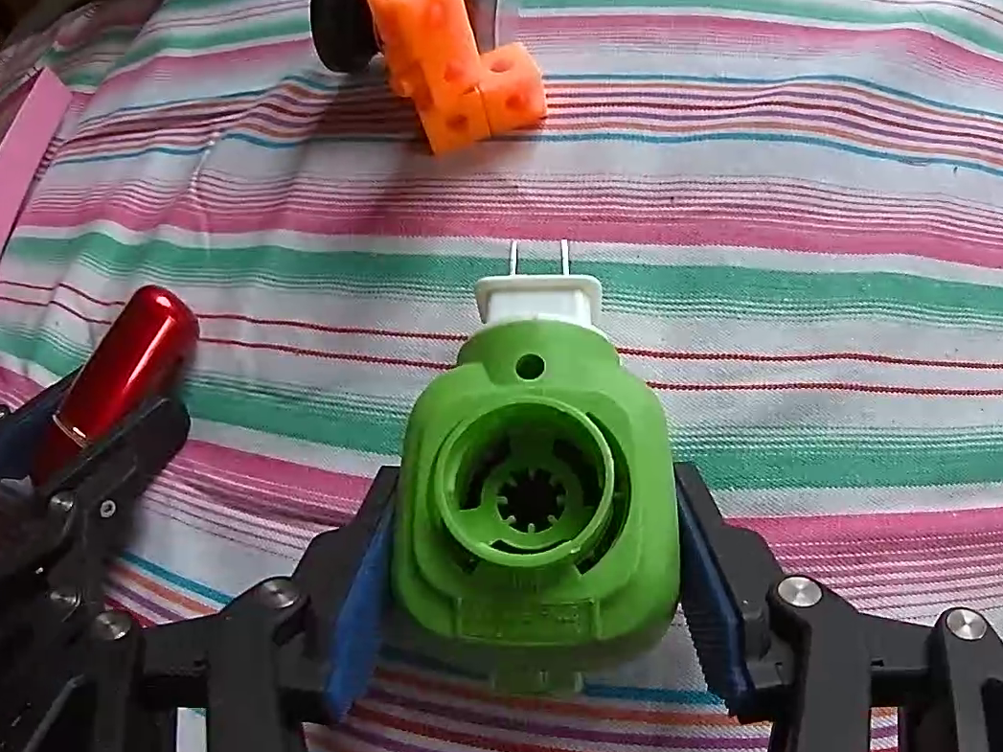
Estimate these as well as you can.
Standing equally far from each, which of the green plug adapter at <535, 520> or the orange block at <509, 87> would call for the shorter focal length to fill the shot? The green plug adapter
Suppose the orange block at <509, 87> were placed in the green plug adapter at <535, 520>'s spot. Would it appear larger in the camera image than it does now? Yes
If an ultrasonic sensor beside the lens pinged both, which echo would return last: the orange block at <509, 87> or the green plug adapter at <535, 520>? The orange block
